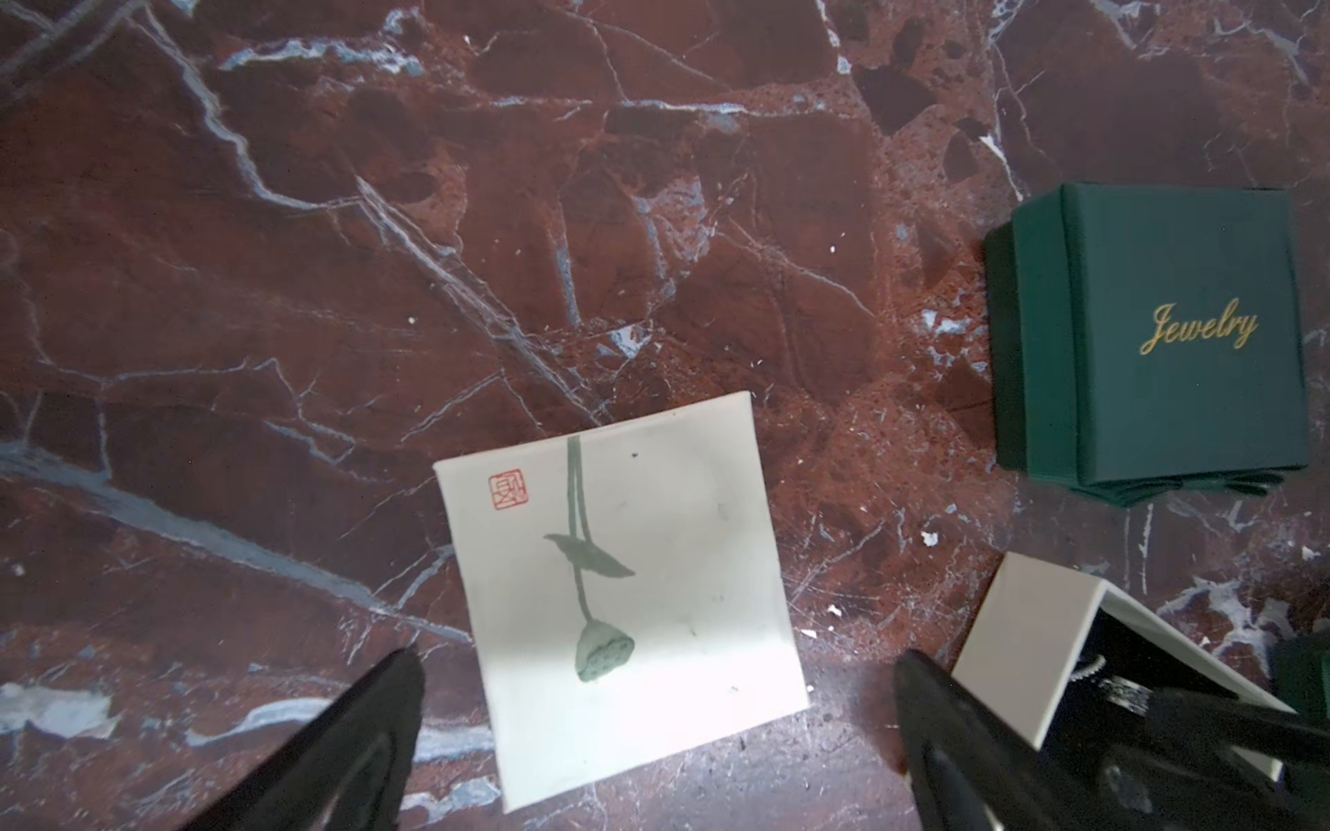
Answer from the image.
How much distance separates the camera from the green Jewelry box at x=1143, y=284?
A: 0.139 metres
B: 0.498 metres
C: 0.263 metres

A

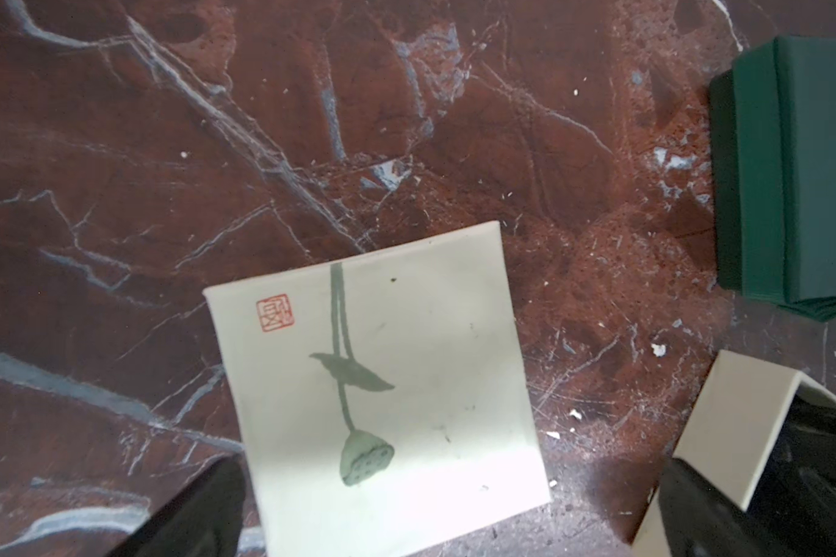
How much distance separates the camera from the cream lift-off lid box at x=374, y=357?
A: 0.068 metres
B: 0.122 metres

B

